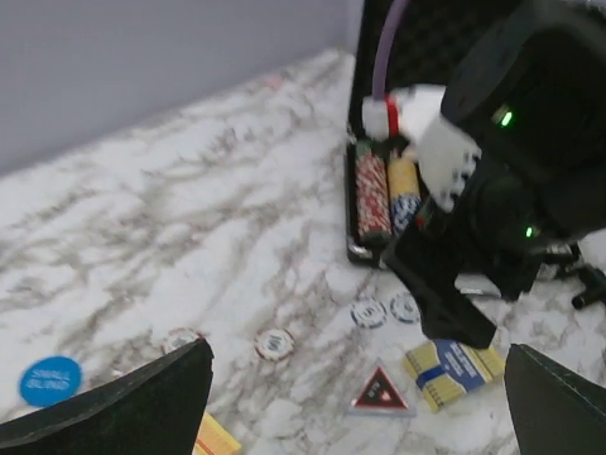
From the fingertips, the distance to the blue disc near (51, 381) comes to 42.0 centimeters.
